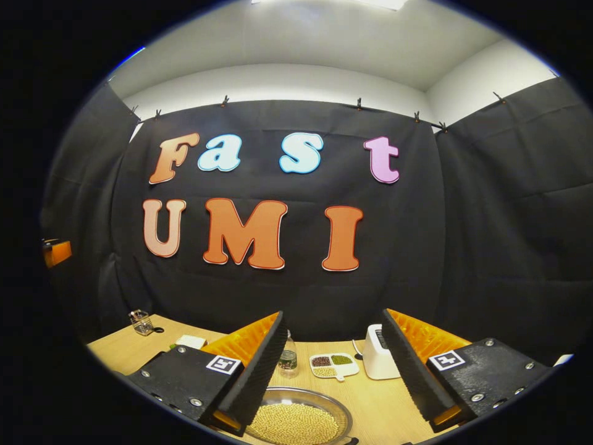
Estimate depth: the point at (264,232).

Its depth is about 819 millimeters.

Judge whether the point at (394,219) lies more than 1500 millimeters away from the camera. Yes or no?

No.

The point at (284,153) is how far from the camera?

Around 877 millimeters.

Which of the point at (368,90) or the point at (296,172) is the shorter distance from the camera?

Looks like the point at (296,172).

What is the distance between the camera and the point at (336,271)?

Its depth is about 812 millimeters.

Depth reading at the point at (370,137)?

It's 880 millimeters away.

